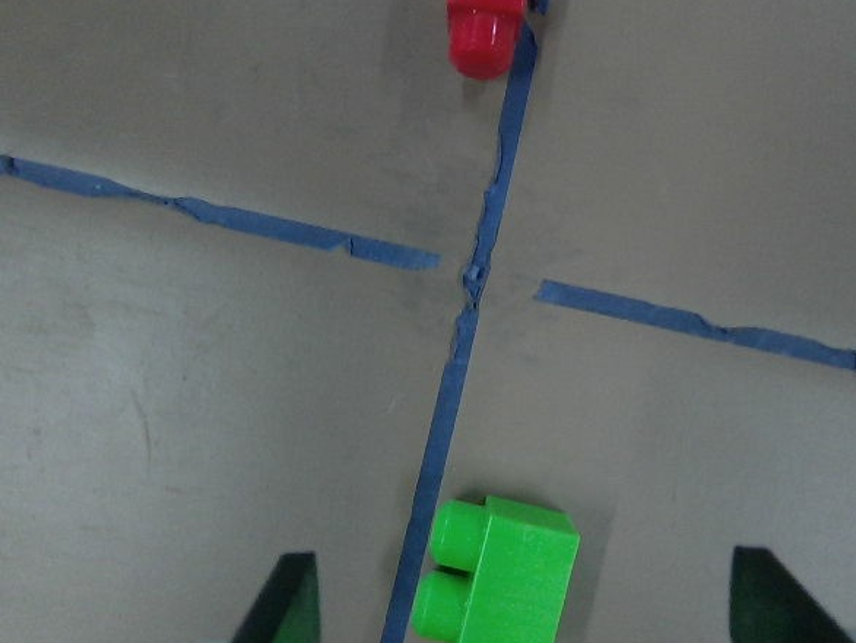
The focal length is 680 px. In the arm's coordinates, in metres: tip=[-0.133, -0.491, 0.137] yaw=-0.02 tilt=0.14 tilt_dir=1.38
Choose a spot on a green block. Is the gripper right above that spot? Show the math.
Green block: at (504, 551)
Going straight down, the gripper lands at: (490, 460)
Gap right in the picture ≈ 0.004 m
Gap up in the picture ≈ -0.031 m
Picture right, in the arm's axes = (cos(yaw), sin(yaw)) = (cos(-0.02), sin(-0.02)) = (1.000, -0.020)
Picture up, in the arm's axes = (-sin(yaw), cos(yaw)) = (0.020, 1.000)
Move = gap right × picture right + gap up × picture up = 0.004 × (1.000, -0.020) + (-0.031) × (0.020, 1.000) = (0.003, -0.031) m
New position = tip + move = (-0.133, -0.491) + (0.003, -0.031) = (-0.130, -0.522) m
Distance to move = √(0.003² + (-0.031)²) = 0.031 m
Lined up (within 0.02 m)? 0.031 ≥ 0.02, so no
